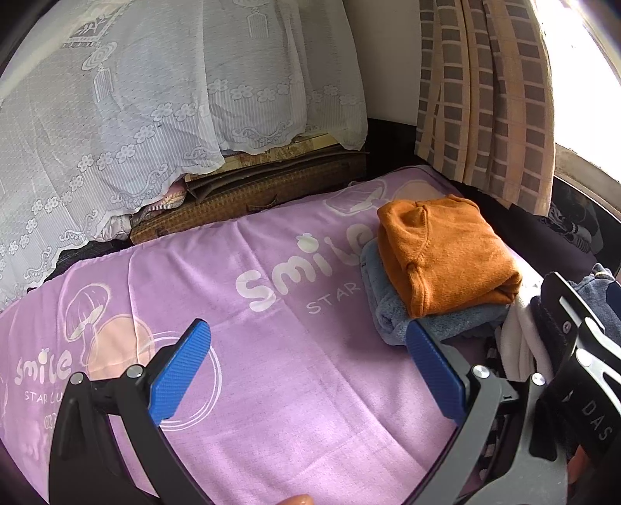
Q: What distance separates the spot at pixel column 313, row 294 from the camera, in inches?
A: Approximately 13.2 in
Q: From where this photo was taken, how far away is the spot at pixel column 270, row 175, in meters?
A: Approximately 0.593 m
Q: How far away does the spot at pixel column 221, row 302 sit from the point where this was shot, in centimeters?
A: Approximately 32.2 cm
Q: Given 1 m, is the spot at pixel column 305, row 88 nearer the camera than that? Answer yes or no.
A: Yes
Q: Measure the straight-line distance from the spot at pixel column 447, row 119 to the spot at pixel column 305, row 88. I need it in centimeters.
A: Approximately 36.4 cm
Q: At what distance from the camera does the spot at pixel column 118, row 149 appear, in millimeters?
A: Approximately 372 mm
